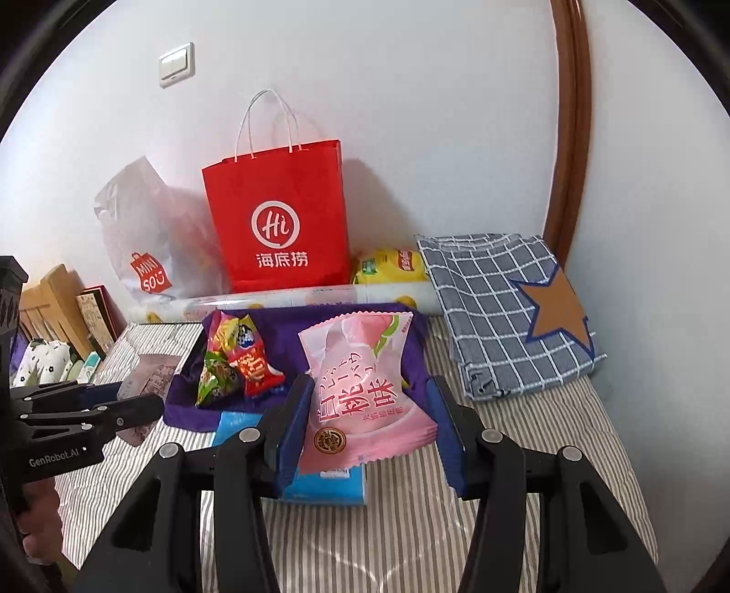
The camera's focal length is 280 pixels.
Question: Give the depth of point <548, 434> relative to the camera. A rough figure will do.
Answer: ~279 mm

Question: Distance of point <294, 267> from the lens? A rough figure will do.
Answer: ~470 mm

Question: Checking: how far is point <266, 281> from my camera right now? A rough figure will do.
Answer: ~490 mm

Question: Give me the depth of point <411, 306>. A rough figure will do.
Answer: ~446 mm

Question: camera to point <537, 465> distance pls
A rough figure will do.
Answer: ~63 mm

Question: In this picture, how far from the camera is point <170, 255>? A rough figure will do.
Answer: ~403 mm

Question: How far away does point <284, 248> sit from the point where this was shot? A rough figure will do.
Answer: ~448 mm

